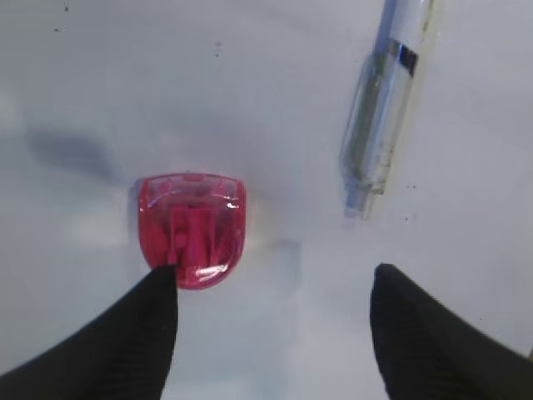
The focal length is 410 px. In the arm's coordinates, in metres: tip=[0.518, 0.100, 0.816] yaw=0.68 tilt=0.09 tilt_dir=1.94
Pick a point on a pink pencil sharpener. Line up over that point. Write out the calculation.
Pink pencil sharpener: pixel (191, 228)
Going straight down, the gripper lands at: (271, 239)
Error right in the image ~ -0.027 m
Error up in the image ~ 0.011 m
Image right, in the arm's axes = (cos(yaw), sin(yaw)) = (cos(0.68), sin(0.68)) = (0.778, 0.629)
Image up, in the arm's axes = (-sin(yaw), cos(yaw)) = (-0.629, 0.778)
Move = error right * image right + error up * image up = -0.027 * (0.778, 0.629) + 0.011 * (-0.629, 0.778) = (-0.028, -0.008) m
New position = tip + move = (0.518, 0.100) + (-0.028, -0.008) = (0.490, 0.092) m
Length of the move = sqrt((-0.028)**2 + (-0.008)**2) = 0.029 m
Already lined up (within 0.02 m)? 0.029 >= 0.02, so no
